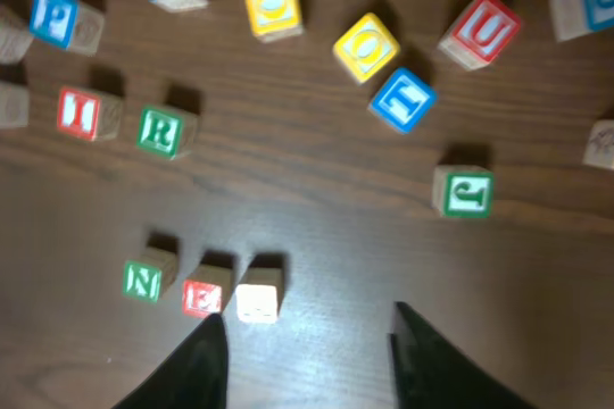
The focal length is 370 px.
If this photo were mirrored left-to-right, would the yellow cube @ 366,47 then appear to the right of the red-faced cube @ 482,32?
A: no B: yes
B: yes

Sweeping a ruler's edge bottom-to-top across the picture, which object does it meet first, the green-faced cube @ 463,192 or the red-faced cube @ 482,32?
A: the red-faced cube B: the green-faced cube
B: the green-faced cube

In the picture, is moving to the green-faced cube @ 463,192 from the centre a move towards or away from the left edge?
A: towards B: away from
B: away from

Passing an item from the spot of the red-faced cube @ 482,32 to the spot of the yellow cube @ 366,47, which image direction does it move: right or left?
A: right B: left
B: left

Treating the image as a 2D array with row 0 at the bottom, is the green-faced cube @ 463,192 in a higher-numbered row than the yellow cube @ 366,47?
A: yes B: no
B: no

